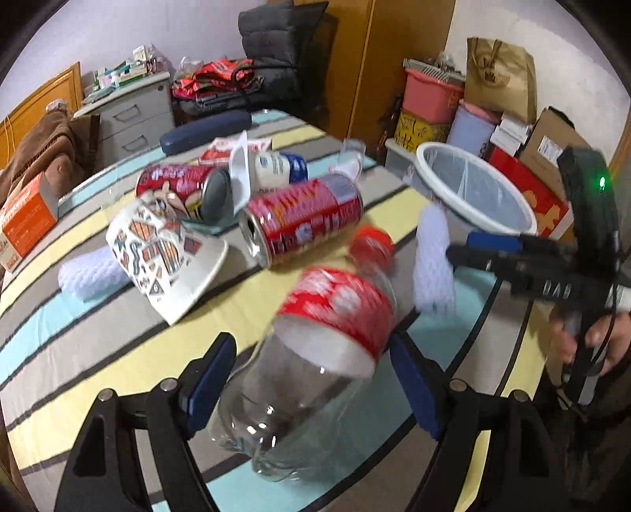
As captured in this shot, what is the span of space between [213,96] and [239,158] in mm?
660

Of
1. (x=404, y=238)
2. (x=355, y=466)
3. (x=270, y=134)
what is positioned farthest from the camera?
(x=270, y=134)

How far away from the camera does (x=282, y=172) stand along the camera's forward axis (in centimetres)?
19.1

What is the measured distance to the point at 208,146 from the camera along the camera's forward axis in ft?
0.968

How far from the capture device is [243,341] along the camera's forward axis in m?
0.149

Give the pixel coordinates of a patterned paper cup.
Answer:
(166, 256)

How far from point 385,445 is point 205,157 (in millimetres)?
300

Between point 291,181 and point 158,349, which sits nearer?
point 158,349

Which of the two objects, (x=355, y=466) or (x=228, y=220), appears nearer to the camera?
(x=355, y=466)

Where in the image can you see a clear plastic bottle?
(316,355)

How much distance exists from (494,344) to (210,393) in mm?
214

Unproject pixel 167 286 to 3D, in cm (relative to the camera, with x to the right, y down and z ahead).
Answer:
(-9.5, 1.0, 13.9)

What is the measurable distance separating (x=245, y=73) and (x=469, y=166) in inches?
27.62

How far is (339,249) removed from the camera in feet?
0.661

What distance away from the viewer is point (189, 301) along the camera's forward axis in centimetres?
14.4

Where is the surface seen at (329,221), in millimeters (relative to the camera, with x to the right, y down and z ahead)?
(13, -36, 175)

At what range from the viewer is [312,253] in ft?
0.645

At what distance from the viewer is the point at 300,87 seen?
2.320 ft

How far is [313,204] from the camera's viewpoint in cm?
16.5
